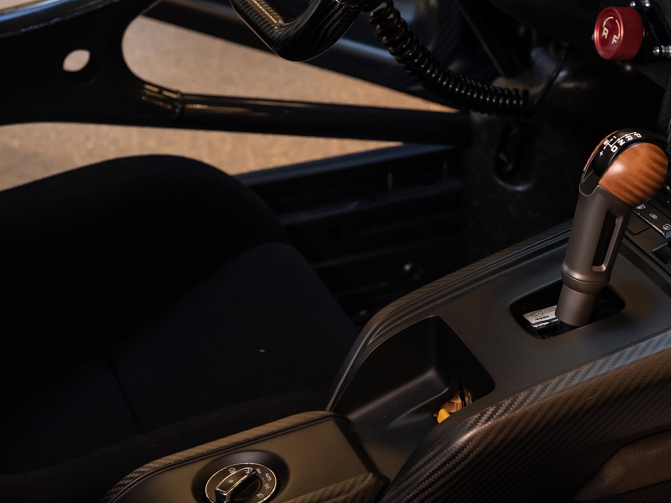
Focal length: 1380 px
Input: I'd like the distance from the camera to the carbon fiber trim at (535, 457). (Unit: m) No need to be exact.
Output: Close to 1.09 m.
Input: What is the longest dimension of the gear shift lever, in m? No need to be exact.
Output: That's around 0.16 m.
